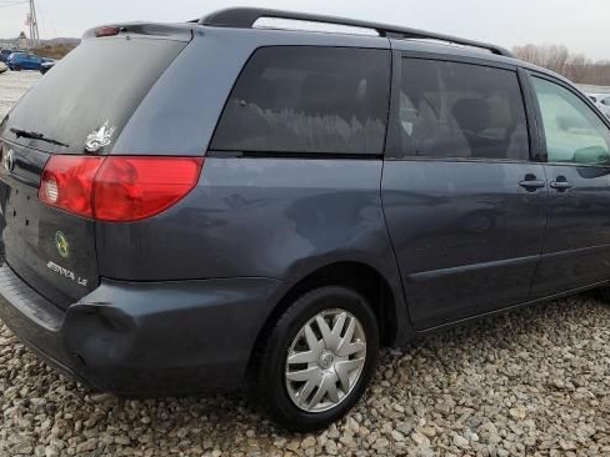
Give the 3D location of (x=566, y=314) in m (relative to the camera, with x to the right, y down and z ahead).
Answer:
(1.87, 0.61, 4.18)

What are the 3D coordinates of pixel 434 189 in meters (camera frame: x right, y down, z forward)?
(0.60, -0.18, 2.75)

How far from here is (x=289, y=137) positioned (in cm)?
236

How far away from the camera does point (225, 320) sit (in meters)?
2.22

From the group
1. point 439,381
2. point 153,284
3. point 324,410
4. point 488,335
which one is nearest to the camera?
point 153,284

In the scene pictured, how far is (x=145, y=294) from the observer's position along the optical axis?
2083mm

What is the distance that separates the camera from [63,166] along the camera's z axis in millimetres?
2193

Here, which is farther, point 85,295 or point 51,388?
point 51,388

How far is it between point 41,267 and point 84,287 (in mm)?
356

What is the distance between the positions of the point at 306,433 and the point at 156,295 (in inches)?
40.3

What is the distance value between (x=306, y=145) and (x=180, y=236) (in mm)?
649

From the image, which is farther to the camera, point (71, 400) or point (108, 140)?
point (71, 400)

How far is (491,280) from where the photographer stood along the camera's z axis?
10.3ft

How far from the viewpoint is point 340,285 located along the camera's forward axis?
8.60 ft

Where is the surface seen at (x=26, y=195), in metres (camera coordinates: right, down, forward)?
(-1.11, -0.13, 2.45)

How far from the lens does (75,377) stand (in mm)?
2230

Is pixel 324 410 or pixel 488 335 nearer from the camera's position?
pixel 324 410

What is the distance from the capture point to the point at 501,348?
3.56 metres

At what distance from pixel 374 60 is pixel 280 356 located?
4.48ft

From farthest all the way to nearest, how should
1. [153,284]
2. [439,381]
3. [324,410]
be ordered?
[439,381] → [324,410] → [153,284]

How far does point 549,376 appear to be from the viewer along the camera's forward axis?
327 centimetres

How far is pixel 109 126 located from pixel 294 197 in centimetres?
71

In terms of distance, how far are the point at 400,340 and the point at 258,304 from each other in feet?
3.02
